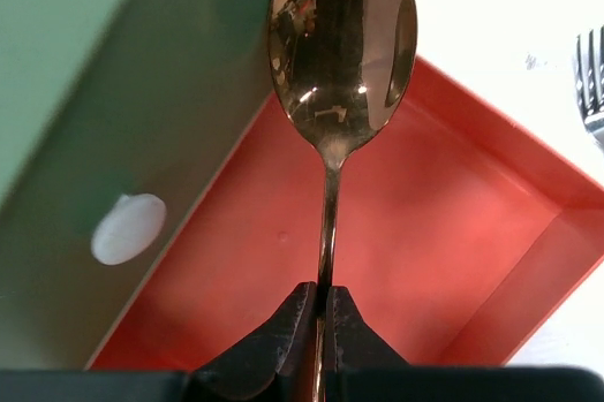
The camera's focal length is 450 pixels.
<question>Next: overall length of the white knob. Answer in a sentence.</question>
<answer>The longest visible dimension of the white knob is 2.1 centimeters.</answer>
<question>checking depth order, the orange-red drawer or the copper spoon nearer the camera? Answer in a sentence.</question>
<answer>The nearer to the camera, of the orange-red drawer and the copper spoon, is the copper spoon.</answer>
